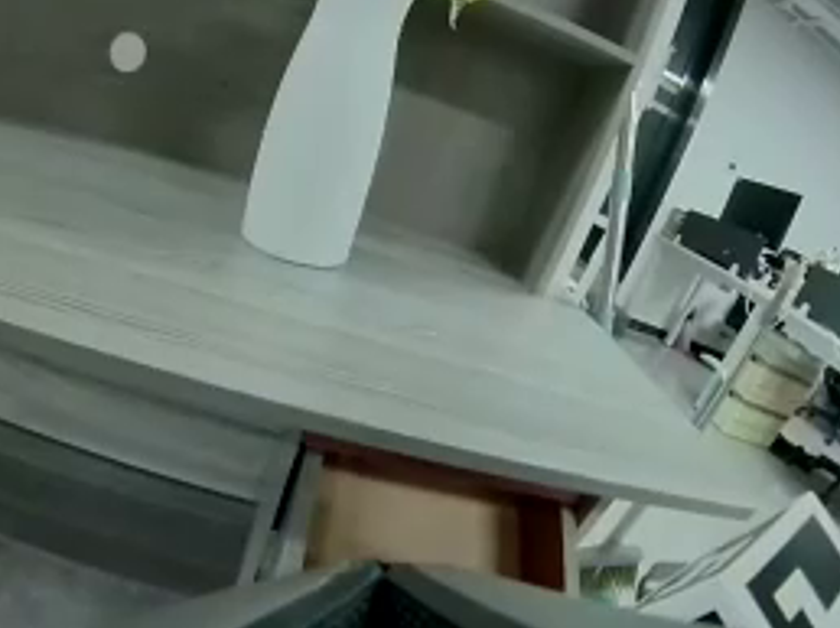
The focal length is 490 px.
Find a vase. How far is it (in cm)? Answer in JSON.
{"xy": [317, 154], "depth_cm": 35.5}
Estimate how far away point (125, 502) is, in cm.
60.9
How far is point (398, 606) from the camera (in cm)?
9.8
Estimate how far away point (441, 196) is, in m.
0.613
